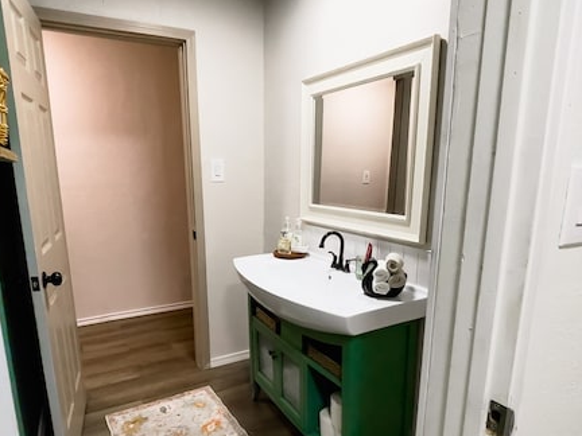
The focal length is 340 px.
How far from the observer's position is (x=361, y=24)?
153 centimetres

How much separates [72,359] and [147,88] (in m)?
2.10

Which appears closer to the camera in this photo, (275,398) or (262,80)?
(275,398)

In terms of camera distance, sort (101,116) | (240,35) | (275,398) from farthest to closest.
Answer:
1. (101,116)
2. (240,35)
3. (275,398)

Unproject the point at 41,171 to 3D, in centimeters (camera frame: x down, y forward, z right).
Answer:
(-19, 123, -102)

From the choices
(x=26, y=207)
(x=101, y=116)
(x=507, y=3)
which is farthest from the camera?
(x=101, y=116)

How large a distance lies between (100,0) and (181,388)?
218 centimetres

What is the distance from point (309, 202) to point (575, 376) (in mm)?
1359

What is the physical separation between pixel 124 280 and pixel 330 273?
201 centimetres

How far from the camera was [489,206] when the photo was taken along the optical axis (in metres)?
0.49

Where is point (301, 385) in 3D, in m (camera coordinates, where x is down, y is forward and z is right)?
(0.73, 1.49, 0.03)

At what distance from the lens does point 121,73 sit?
8.22ft

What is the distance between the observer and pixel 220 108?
2.00m

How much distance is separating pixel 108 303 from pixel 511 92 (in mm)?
3042

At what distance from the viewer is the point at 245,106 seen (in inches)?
83.1

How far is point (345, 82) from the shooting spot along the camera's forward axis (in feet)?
5.33

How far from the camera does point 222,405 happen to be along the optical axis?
1.83m

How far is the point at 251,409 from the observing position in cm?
183

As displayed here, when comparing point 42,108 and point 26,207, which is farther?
point 42,108

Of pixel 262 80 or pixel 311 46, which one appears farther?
pixel 262 80

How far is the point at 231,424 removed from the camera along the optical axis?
1.69 meters

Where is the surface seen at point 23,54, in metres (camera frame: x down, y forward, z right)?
(-0.61, 1.12, -1.00)

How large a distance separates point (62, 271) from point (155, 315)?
5.10 feet
